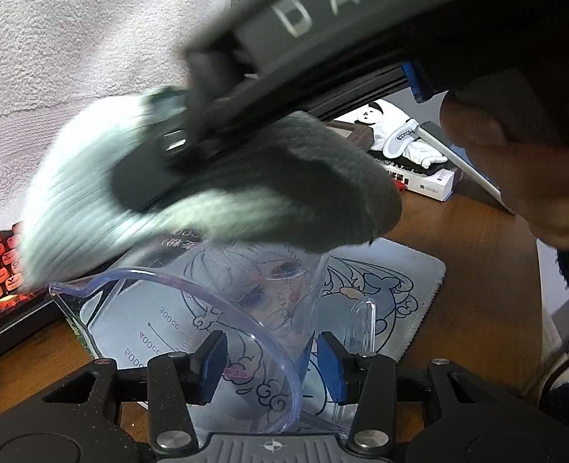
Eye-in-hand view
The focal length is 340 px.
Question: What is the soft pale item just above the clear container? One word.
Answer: Cloth

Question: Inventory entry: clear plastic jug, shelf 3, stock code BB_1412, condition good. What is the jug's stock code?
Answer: The jug's stock code is BB_1412.

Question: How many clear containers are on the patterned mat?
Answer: There is one clear container on the mat.

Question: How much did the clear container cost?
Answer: Can't tell from the photo.

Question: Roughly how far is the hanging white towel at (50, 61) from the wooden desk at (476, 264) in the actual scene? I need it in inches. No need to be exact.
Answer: 17 inches

